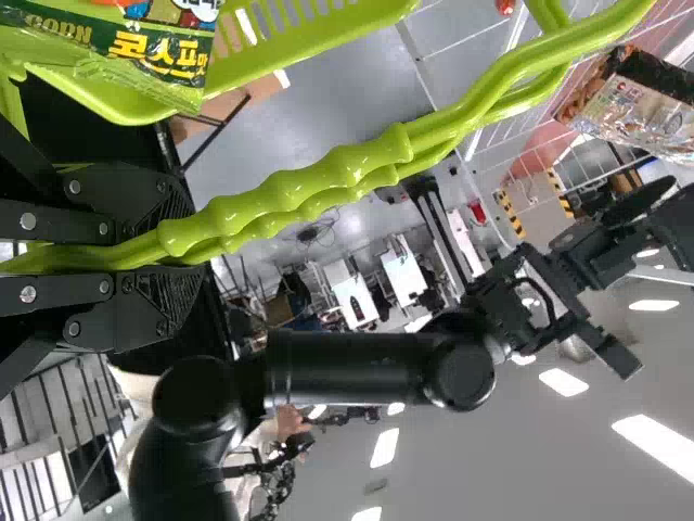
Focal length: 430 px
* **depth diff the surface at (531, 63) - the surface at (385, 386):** -27 cm
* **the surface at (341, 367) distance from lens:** 42 cm
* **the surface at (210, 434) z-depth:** 39 cm
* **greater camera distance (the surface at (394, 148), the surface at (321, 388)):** The surface at (321, 388)
